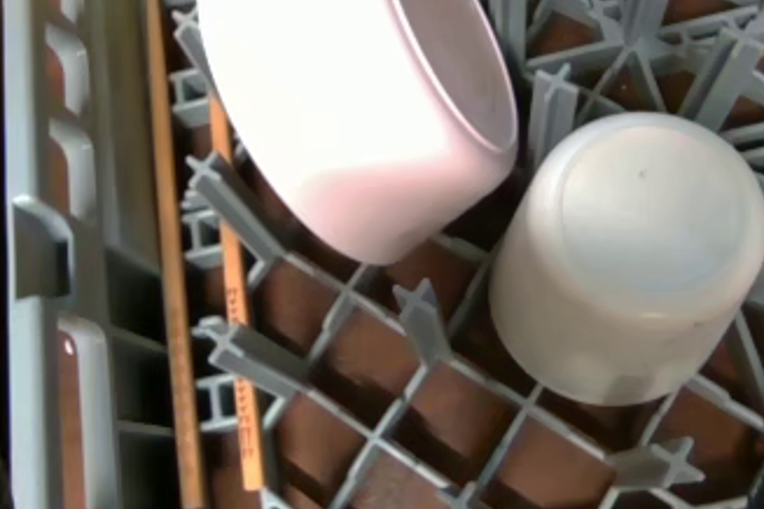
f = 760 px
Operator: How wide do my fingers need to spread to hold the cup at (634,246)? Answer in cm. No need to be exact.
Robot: 6 cm
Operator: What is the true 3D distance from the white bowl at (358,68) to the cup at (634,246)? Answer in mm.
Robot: 80 mm
